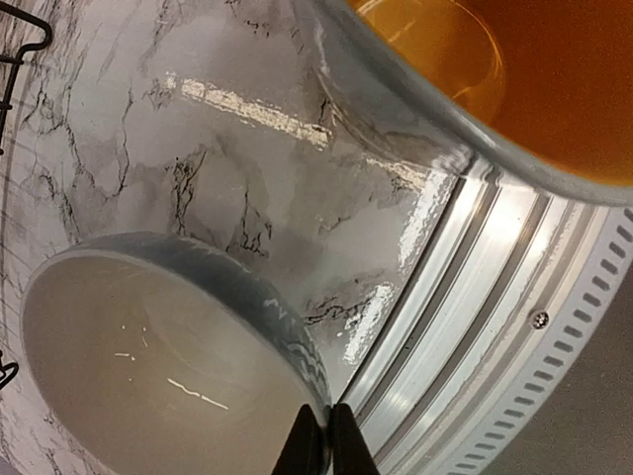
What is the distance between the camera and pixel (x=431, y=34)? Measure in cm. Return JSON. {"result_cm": 11.6}
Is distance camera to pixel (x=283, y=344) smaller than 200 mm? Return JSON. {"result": true}
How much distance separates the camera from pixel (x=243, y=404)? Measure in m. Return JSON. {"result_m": 0.132}
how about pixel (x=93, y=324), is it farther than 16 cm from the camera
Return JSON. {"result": false}
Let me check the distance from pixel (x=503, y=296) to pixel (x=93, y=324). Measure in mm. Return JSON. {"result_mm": 190}
